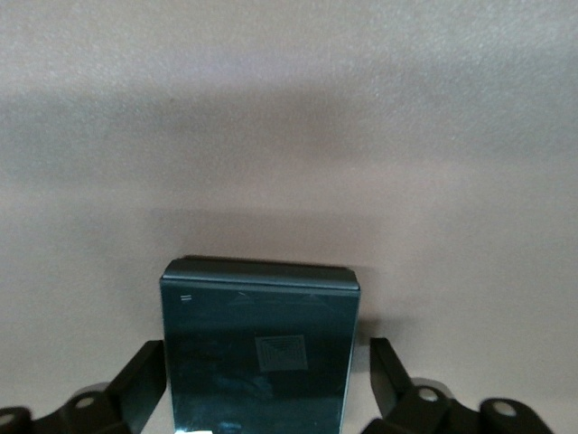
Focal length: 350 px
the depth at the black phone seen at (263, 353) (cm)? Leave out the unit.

12.3

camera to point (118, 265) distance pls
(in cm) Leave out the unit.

13.5

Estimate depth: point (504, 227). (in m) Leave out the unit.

0.125

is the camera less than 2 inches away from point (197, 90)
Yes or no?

no

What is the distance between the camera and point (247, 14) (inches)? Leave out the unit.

4.1

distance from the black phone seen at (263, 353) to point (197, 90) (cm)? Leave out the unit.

9.2

